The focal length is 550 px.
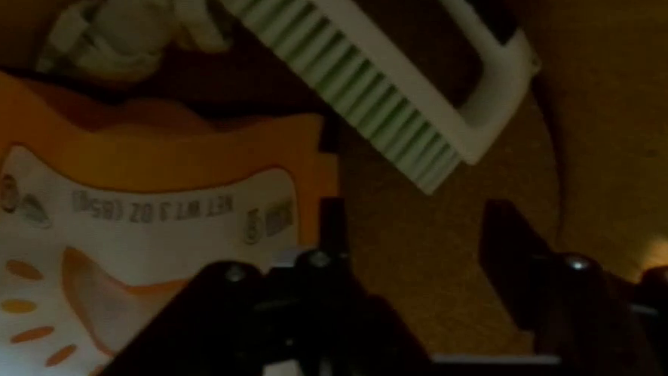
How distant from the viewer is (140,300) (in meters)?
0.163

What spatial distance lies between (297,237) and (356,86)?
0.052 m

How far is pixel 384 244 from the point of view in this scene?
0.721ft

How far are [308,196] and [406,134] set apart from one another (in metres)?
0.039

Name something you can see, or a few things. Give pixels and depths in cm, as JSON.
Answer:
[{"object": "orange-and-white pouch", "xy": [128, 232], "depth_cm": 15.9}, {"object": "brush", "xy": [361, 54], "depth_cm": 17.2}]

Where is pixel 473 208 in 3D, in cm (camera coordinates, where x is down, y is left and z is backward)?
(0.8, -5.5, -22.2)

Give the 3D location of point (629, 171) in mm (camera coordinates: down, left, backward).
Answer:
(-6, -103, -198)

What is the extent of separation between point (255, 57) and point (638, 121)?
0.136 meters

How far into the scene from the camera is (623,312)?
0.337ft

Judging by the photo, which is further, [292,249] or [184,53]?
[184,53]

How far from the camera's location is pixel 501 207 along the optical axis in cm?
16.2

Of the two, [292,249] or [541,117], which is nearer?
[292,249]

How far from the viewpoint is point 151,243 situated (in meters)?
0.161

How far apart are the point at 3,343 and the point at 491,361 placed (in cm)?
13.9

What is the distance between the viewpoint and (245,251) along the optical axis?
17.1 centimetres

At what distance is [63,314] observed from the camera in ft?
0.534

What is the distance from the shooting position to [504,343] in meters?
0.227

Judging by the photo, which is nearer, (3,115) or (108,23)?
(3,115)
